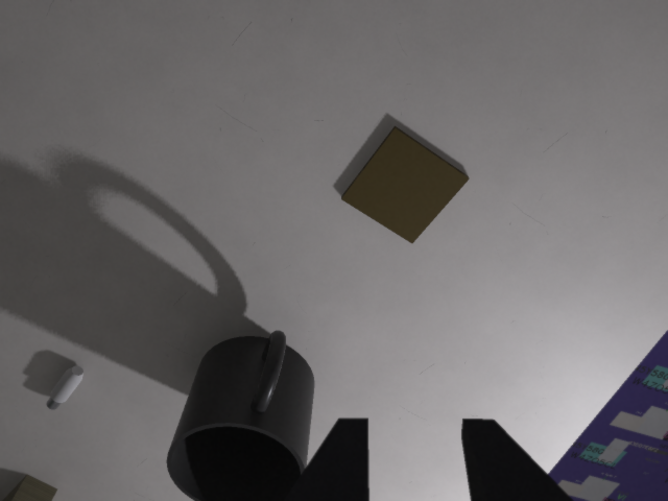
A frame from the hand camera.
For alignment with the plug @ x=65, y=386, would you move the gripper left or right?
left
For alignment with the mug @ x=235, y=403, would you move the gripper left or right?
left
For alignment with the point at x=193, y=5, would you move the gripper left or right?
left
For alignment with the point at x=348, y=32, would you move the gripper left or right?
left
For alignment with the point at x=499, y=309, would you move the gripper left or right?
right
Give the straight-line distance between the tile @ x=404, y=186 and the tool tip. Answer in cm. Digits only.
22.7
